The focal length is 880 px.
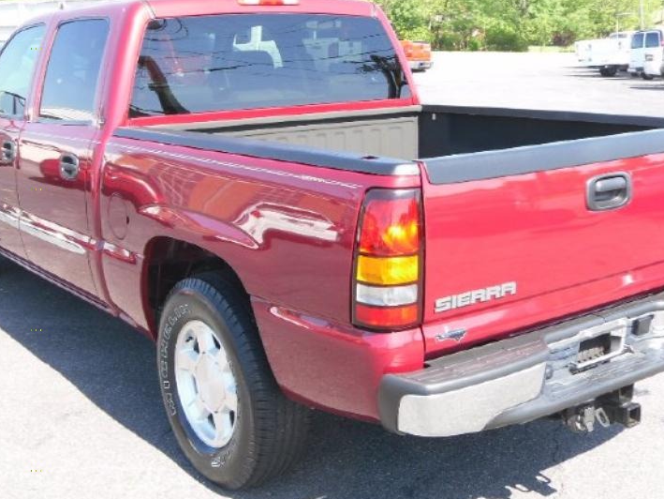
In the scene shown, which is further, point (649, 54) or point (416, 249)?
point (649, 54)

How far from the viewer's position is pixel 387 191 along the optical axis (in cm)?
264

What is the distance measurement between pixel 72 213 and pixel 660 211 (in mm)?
2702

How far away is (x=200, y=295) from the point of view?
336 centimetres

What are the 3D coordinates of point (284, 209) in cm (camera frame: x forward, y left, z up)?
(293, 16, 13)

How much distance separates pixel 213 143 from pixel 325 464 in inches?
56.7

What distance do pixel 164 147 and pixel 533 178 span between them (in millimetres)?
1524

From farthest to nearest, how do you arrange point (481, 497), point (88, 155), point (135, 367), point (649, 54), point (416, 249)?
point (649, 54) → point (135, 367) → point (88, 155) → point (481, 497) → point (416, 249)

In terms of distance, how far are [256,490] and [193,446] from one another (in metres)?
0.32

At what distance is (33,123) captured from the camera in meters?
4.73

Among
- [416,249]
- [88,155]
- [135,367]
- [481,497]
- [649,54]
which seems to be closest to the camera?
[416,249]

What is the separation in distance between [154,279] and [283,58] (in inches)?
57.6

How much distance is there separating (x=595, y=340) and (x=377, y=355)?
919mm

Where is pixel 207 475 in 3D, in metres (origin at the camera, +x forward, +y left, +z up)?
(3.55, 0.50, -0.90)

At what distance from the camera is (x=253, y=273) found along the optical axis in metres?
3.11

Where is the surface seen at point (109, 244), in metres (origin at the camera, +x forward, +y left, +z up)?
(4.06, 1.03, 0.02)

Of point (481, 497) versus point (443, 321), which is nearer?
point (443, 321)

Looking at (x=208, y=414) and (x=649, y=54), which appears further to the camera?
(x=649, y=54)

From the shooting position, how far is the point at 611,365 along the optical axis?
3.18 m

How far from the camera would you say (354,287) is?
8.99 feet

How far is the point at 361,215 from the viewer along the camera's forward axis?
2683mm

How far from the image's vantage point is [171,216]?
11.5 feet

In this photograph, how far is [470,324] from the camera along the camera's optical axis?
2.87 m
